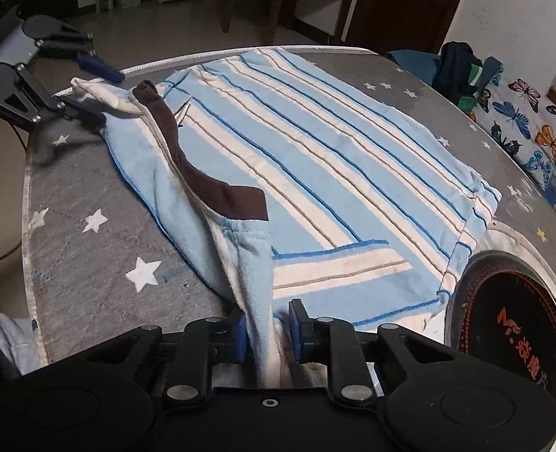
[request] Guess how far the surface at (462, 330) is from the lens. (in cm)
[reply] 20.6
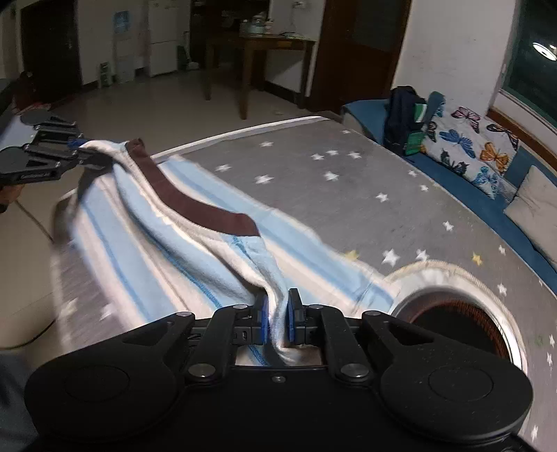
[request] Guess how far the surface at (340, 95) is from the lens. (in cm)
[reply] 242.0
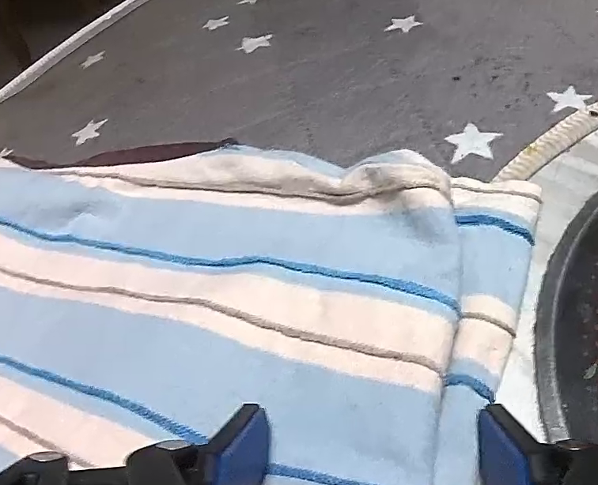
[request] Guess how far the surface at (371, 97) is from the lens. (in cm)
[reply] 30.2
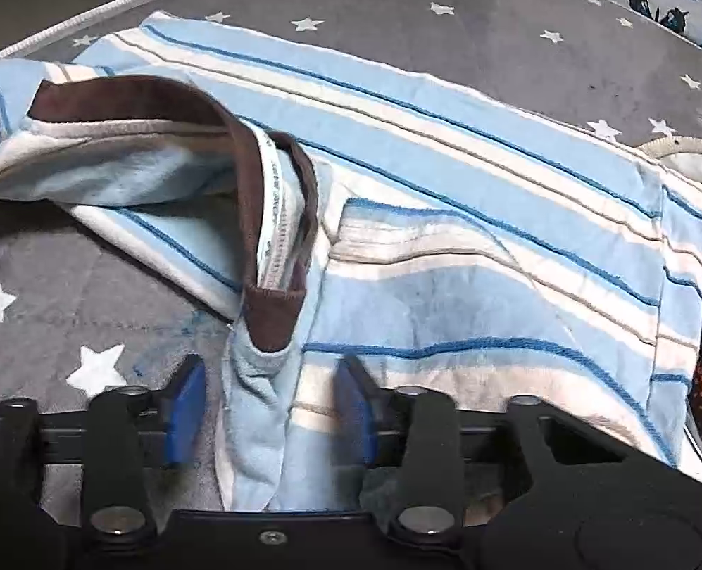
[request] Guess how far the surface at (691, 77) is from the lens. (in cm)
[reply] 42.8
